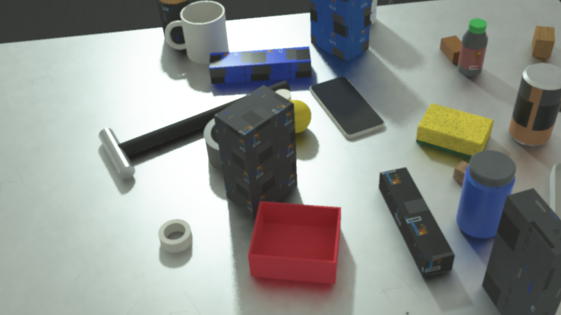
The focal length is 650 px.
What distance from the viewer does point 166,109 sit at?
117.5 centimetres

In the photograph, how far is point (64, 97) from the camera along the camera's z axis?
1216mm

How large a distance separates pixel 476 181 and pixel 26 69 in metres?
0.904

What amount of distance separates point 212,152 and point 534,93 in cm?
50.4

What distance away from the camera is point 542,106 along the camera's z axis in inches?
39.28

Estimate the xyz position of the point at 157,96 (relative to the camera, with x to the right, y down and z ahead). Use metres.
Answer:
(-0.229, -0.114, 1.204)

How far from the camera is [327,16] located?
1.223 meters

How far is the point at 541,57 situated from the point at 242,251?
0.702m

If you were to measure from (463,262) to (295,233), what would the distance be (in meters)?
0.238

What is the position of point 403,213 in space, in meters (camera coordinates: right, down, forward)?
(0.174, 0.080, 0.921)

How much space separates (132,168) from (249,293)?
0.306 m

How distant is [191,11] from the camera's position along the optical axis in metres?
1.272

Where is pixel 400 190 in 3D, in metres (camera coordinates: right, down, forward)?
(0.176, 0.048, 0.954)

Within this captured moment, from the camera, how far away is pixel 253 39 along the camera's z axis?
1325mm

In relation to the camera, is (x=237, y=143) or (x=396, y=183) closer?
(x=237, y=143)

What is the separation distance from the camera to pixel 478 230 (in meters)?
0.909

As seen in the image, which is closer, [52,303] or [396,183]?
[52,303]

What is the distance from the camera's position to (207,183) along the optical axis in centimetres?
103.3

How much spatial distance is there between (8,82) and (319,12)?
0.621 m

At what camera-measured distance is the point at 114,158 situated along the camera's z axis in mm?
1052
